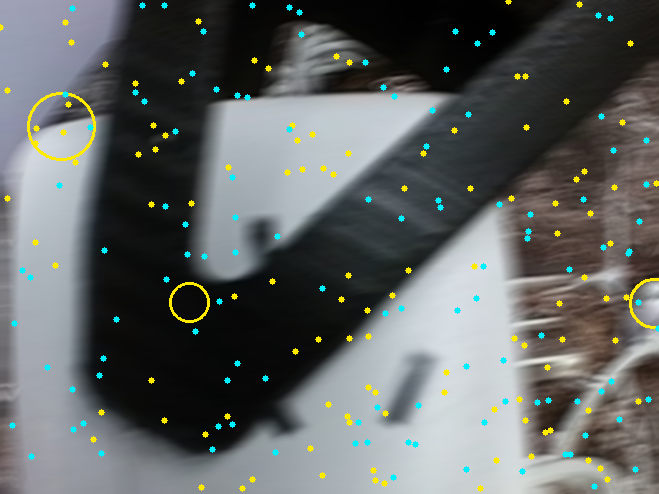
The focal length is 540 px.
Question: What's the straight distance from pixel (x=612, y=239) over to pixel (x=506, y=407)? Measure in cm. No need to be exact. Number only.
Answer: 30

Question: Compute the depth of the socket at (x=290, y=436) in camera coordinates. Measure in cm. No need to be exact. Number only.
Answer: 5

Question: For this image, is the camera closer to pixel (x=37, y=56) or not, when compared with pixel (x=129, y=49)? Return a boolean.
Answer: False

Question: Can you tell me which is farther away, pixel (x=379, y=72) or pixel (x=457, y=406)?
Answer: pixel (x=379, y=72)

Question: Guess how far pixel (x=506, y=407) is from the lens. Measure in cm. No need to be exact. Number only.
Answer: 5

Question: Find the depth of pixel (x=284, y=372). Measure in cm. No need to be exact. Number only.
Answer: 5

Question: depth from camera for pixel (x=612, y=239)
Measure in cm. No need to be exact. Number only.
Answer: 31

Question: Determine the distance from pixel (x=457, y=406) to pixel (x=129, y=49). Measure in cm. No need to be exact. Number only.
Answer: 4

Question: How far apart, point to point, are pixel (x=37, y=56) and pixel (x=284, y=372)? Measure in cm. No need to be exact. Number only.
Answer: 67

